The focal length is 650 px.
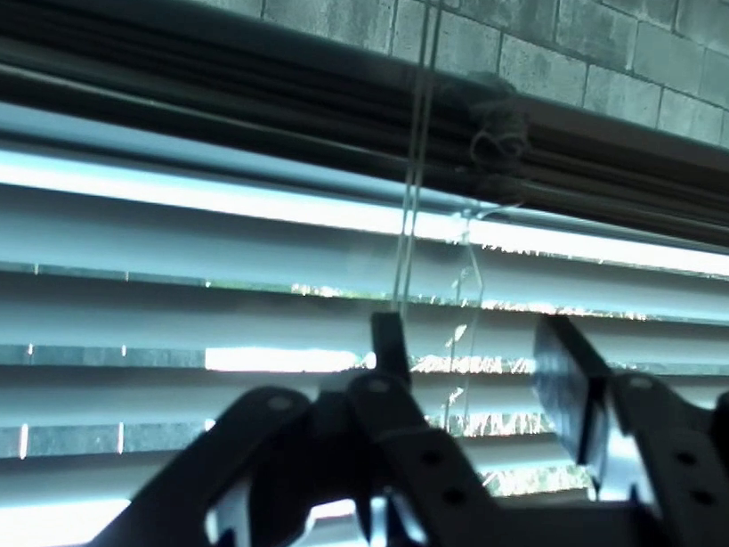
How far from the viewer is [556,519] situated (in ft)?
0.304

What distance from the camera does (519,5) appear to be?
83.14 inches

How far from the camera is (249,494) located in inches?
3.93

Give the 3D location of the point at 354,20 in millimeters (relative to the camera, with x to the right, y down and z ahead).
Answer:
(-28, -704, 1833)

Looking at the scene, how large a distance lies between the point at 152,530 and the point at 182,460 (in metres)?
0.016

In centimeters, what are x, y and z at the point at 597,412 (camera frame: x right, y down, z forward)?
(4.6, 2.8, 13.1)

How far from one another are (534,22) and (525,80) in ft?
0.613

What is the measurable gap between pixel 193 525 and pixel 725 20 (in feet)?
10.106

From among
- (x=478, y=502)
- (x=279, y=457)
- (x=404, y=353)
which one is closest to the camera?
(x=478, y=502)

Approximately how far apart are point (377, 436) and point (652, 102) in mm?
2676

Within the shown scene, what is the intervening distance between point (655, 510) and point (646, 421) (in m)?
0.026

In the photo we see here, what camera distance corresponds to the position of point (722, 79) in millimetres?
2645

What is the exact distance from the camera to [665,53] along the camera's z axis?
8.111 ft

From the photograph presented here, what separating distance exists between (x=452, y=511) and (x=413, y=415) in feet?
0.101

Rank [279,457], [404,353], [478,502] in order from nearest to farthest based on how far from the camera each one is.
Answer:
[478,502] < [279,457] < [404,353]

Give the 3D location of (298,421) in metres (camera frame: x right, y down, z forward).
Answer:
(-0.012, 0.026, 0.114)

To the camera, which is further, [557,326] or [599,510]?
[557,326]

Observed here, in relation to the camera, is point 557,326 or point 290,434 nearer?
point 290,434

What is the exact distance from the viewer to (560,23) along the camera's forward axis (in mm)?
2204

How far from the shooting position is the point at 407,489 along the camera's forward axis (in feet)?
0.291

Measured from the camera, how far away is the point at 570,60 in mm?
2244

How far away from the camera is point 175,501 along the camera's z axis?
92 mm
